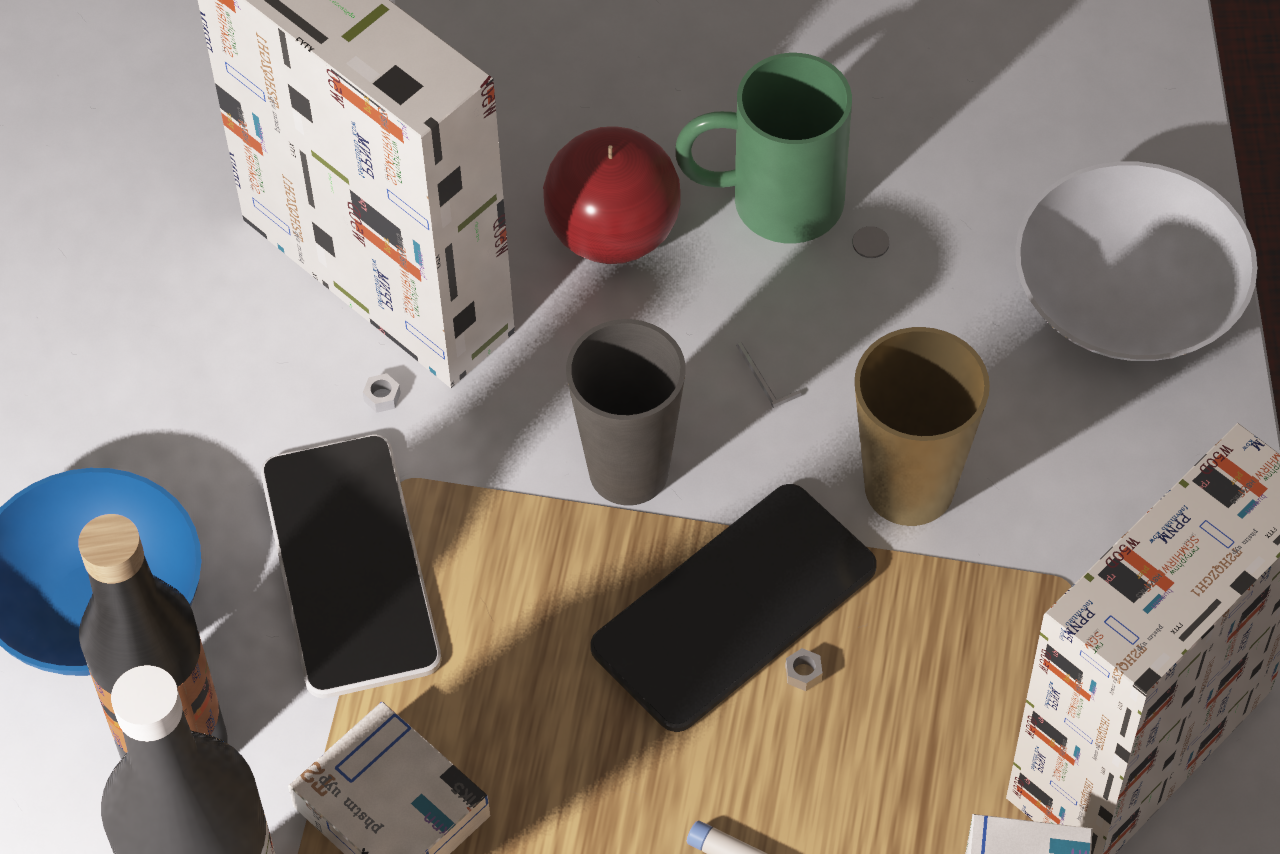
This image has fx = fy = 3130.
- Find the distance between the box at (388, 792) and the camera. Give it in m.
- It's roughly 1.69 m from the lens.
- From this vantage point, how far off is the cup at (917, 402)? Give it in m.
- I'd say 1.79 m.
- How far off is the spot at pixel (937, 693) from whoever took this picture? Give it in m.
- 1.75 m from the camera.
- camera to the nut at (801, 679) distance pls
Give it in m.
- It's roughly 1.74 m from the lens.
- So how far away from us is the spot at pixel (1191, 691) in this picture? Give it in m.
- 1.58 m.
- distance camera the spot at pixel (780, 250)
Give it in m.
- I'd estimate 1.91 m.
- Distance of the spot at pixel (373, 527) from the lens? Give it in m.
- 1.80 m from the camera.
